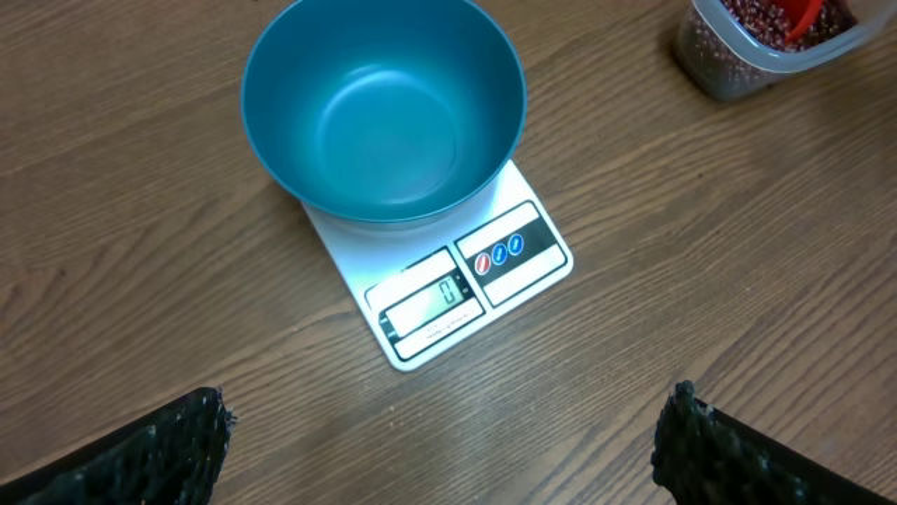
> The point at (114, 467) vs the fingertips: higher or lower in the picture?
In the picture, the point at (114, 467) appears lower than the fingertips.
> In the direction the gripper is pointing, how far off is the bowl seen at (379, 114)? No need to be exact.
Something like 27 cm.
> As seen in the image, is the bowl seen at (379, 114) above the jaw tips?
Yes.
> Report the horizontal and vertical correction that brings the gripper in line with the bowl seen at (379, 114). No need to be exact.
About 5 cm left and 2 cm up.
